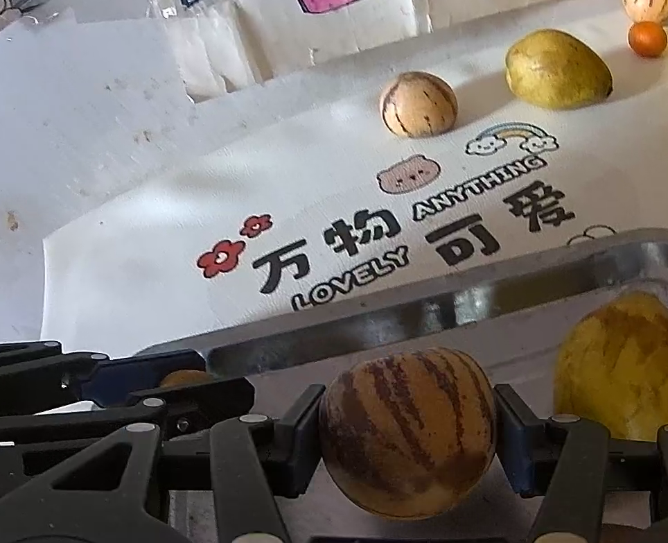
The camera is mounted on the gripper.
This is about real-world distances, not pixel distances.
how far is it the point at (68, 366) to the point at (91, 93)
Round it. Don't use digits.
Answer: Twenty-six centimetres
depth of the point at (68, 366)
Round it. Don't use digits.
Answer: Nineteen centimetres
The point at (91, 93) vs the point at (479, 267): how much deeper into the scene is the first? Round it. Don't use digits.
Answer: Thirteen centimetres
